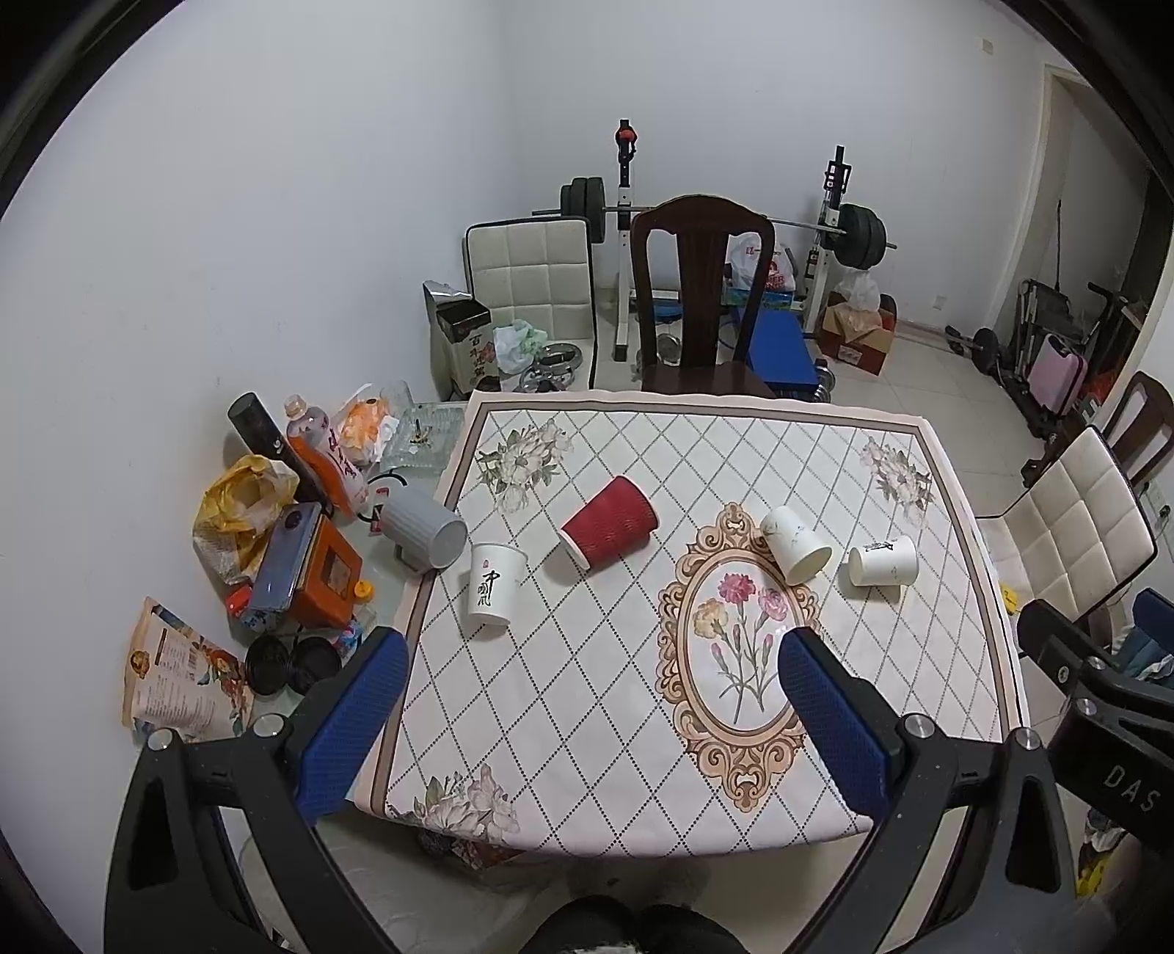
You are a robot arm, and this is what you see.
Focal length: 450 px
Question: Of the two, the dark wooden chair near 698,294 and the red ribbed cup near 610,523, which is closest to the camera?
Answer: the red ribbed cup

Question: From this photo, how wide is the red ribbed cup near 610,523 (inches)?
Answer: 4.5in

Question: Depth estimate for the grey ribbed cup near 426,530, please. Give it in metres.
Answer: 0.526m

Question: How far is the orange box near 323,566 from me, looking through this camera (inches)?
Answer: 19.2in

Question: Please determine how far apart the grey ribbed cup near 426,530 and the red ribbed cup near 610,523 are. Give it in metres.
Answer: 0.224m

